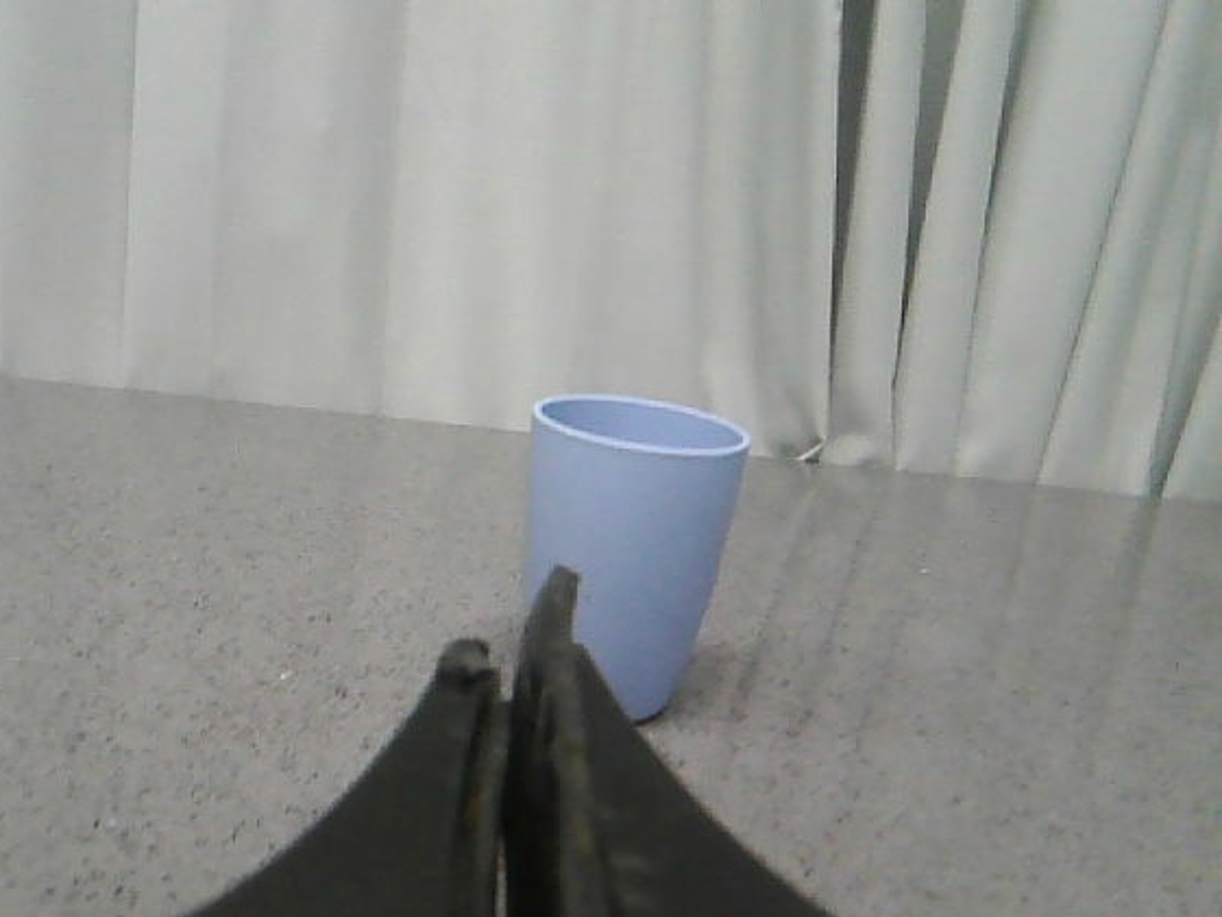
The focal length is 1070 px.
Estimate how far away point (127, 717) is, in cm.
35.2
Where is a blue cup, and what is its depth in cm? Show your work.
Location: (634, 478)
Opposite edges: (529, 533), (714, 576)
Size in pixels = √((714 − 529)² + (576 − 533)²) = 190 px
Real size ≈ 6.6 cm
Distance from the camera = focal length × real size ÷ size in pixels = 1070 × 6.6 ÷ 190 = 37.2 cm
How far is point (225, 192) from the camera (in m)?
0.74
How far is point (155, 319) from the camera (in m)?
0.76
